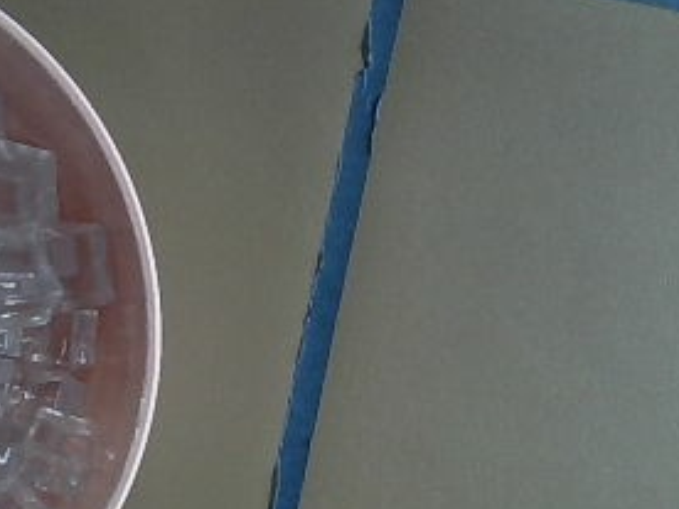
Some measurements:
Let me know the depth of point x=18, y=217. Use centimetres. No need to be exact.
33 cm.
Say the depth of point x=333, y=25. Use centimetres. No need to be exact.
39 cm.
So which is further, point x=658, y=156 or point x=11, y=402?
Point x=658, y=156.
Checking: how far is point x=262, y=35 from my camera right now in centimetres? No need to be exact.
39 cm.
Say how far point x=18, y=217 is from point x=468, y=365. Use centimetres. No need to be exact.
15 cm.
camera to point x=468, y=365 distance pls
Use centimetres. No need to be exact.
38 cm.
Point x=345, y=195 from point x=333, y=25, distance in centimetres? No need to be exact.
6 cm.
Work out how far point x=345, y=195 is from the camera's viewpoint. Use centimetres. No need to be exact.
39 cm.
